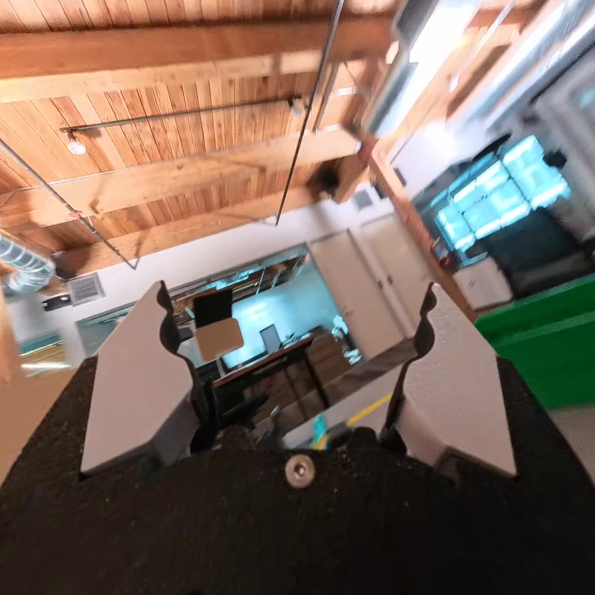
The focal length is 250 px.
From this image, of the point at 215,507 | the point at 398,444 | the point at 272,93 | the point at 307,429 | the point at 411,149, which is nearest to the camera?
the point at 215,507

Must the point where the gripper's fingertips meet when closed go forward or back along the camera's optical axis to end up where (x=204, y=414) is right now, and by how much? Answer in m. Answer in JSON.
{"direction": "back", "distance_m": 0.075}

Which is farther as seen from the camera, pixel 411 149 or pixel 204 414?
pixel 411 149

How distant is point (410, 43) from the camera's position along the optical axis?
203.6cm

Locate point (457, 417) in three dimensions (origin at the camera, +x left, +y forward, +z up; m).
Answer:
(-0.041, 0.063, -0.030)

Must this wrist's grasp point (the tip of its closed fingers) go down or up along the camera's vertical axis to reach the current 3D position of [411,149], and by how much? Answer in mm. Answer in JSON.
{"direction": "up", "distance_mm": 2758}

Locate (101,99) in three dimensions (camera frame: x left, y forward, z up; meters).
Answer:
(1.677, 2.140, 1.701)

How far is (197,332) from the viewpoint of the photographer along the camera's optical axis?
1.66 meters

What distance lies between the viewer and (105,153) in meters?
2.58

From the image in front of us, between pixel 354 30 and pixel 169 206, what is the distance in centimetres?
301.8

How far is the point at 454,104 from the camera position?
14.865ft

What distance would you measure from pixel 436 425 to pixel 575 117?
26.529ft

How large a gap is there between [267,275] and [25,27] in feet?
11.31

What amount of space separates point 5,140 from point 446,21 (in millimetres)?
3728

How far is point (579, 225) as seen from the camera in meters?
4.71

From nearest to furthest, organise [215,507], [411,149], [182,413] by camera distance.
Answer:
[215,507] → [182,413] → [411,149]

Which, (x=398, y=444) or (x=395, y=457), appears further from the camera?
(x=398, y=444)

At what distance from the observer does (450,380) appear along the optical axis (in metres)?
0.07

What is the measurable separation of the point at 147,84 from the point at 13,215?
6.359 ft

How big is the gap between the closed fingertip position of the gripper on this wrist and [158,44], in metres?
2.72

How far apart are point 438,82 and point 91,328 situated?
6.39 meters

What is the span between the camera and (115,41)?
1770 mm

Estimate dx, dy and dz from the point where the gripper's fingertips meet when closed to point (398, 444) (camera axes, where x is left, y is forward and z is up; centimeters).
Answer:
(-16.0, 24.2, -24.7)

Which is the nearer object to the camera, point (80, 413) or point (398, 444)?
point (80, 413)

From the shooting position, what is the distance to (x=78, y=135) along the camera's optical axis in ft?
7.59

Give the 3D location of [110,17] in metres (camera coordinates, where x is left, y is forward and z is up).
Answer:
(1.305, 1.745, 1.954)

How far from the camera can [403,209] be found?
366.5 centimetres
